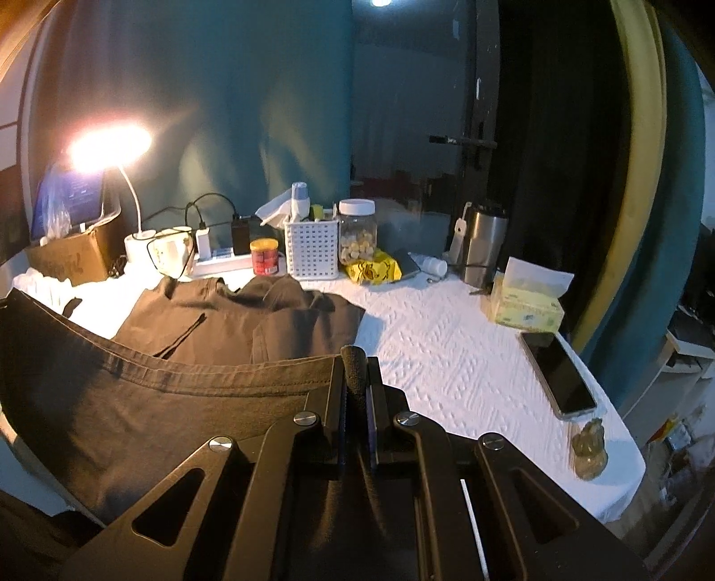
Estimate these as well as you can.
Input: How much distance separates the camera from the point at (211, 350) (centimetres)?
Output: Approximately 32.8 cm
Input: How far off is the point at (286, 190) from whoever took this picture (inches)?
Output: Approximately 20.0 in
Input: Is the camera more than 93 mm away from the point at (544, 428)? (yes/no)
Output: Yes
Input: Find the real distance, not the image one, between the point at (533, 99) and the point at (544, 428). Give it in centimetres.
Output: Approximately 72.0 cm
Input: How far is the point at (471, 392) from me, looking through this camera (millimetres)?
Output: Approximately 288 mm
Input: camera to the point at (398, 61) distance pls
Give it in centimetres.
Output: Approximately 43.9 cm
